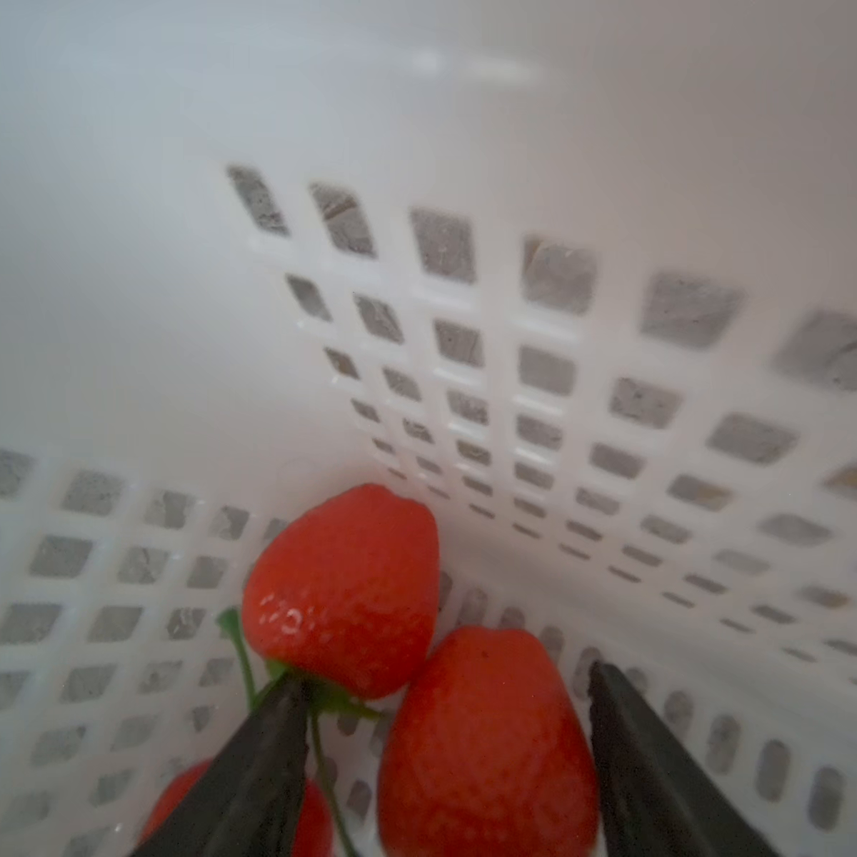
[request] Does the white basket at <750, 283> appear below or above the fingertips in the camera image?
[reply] Above
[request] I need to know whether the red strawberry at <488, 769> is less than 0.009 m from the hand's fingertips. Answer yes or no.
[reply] No
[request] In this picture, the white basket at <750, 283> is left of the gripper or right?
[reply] Right
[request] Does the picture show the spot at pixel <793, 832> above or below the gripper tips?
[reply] Below
